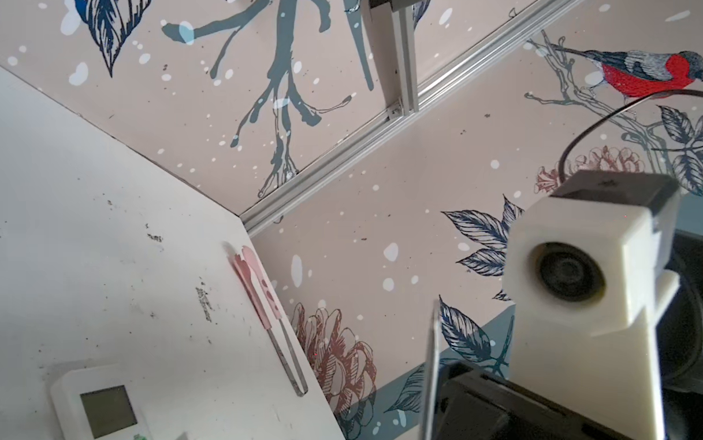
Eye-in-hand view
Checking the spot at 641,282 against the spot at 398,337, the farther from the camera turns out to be the spot at 398,337.
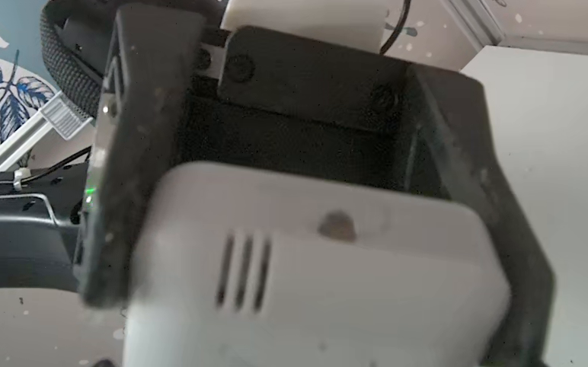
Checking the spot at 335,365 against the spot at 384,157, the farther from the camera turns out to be the spot at 384,157.
